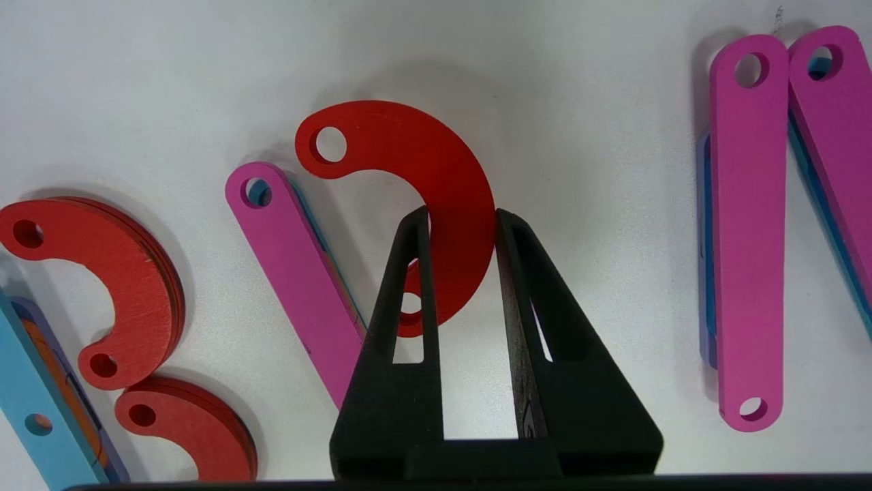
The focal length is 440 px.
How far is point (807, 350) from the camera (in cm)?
15.7
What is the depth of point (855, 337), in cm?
15.5
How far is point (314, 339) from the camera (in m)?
0.15
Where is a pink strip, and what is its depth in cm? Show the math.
Pixel: (299, 272)
Opposite edges: (277, 294), (333, 264)
Span in the image = √((333 - 277)² + (294 - 264)²) = 64 px
Actual span ≈ 2.1 cm
Depth = focal length × actual span / span in the image = 440 × 2.1 / 64 = 14.4 cm
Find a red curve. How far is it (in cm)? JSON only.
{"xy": [437, 205], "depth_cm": 12.7}
